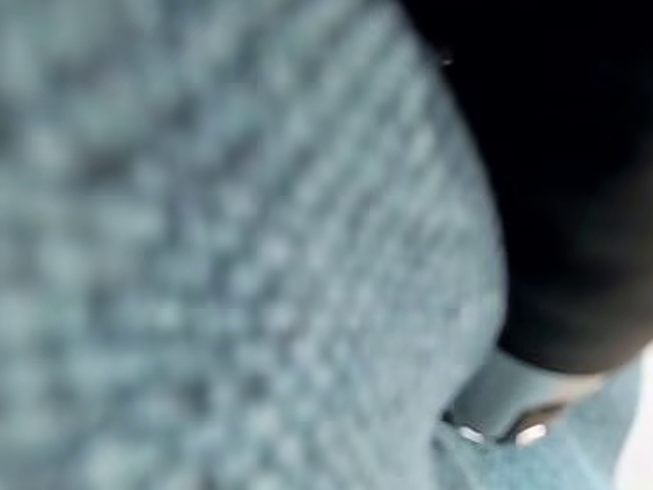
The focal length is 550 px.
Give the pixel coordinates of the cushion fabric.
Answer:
[71, 296]

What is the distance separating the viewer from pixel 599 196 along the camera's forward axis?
2.47 inches

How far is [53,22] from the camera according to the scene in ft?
0.15

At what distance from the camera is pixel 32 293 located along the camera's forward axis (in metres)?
0.04

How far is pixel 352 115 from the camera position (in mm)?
52

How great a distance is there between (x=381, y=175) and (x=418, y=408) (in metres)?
0.05

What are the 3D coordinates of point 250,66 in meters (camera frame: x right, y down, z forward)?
(-0.006, -0.014, 0.046)

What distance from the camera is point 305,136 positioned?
0.05 meters

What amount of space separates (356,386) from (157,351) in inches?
1.05

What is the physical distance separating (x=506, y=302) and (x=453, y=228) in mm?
25

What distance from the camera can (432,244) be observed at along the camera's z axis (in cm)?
6.3

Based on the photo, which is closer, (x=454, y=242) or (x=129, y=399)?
(x=129, y=399)

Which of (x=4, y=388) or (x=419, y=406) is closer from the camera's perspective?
(x=4, y=388)

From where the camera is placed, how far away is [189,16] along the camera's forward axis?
0.134ft

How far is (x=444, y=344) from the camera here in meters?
0.09

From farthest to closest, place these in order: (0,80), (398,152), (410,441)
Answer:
1. (410,441)
2. (398,152)
3. (0,80)

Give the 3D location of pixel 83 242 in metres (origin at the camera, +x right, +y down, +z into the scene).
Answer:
(-0.016, 0.000, 0.040)
